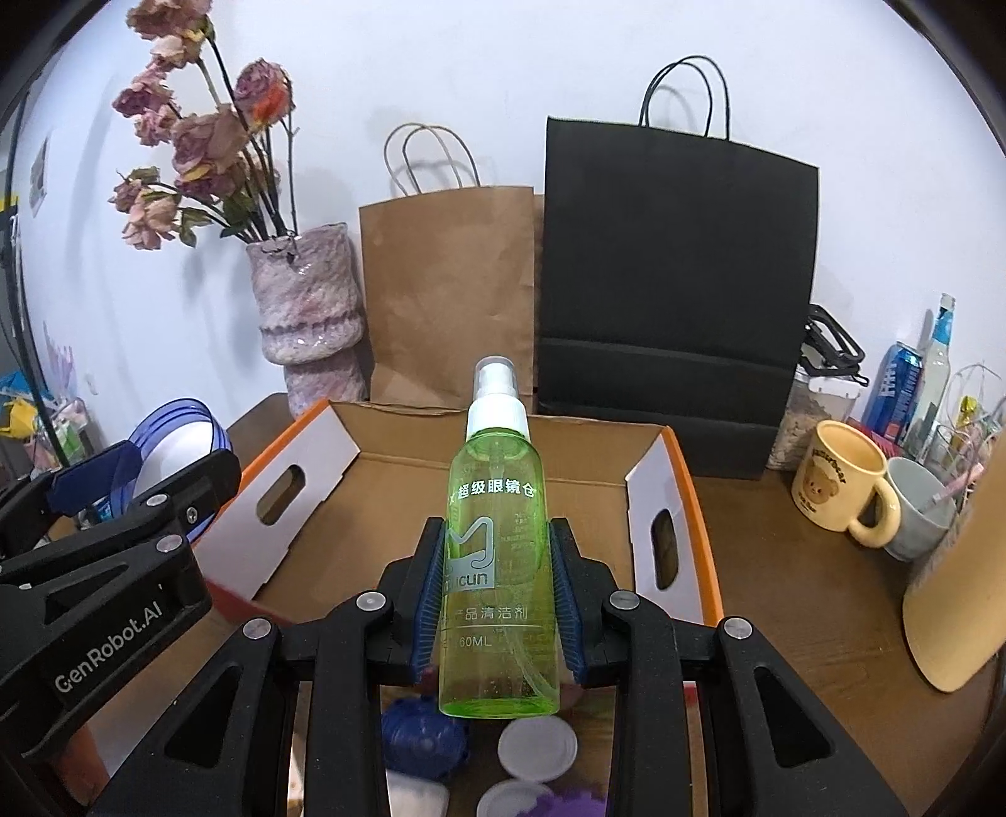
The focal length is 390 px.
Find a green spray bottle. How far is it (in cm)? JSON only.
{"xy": [497, 611], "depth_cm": 8.2}
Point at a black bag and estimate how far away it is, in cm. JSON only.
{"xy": [679, 245], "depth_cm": 26.5}
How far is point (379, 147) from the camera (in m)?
0.352
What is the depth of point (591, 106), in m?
0.289
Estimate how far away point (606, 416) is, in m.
0.350
